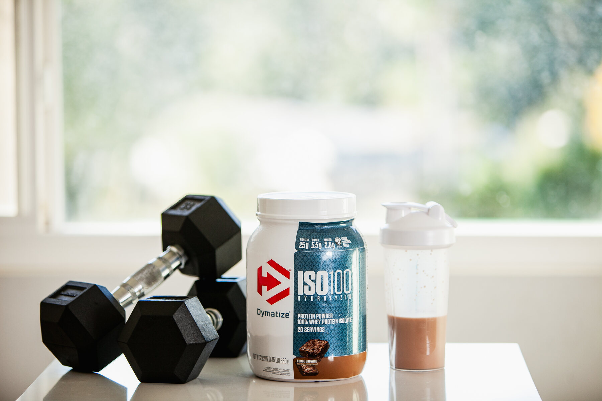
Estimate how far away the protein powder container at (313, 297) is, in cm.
184.7
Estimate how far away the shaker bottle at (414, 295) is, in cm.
192.0
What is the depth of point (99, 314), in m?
1.983
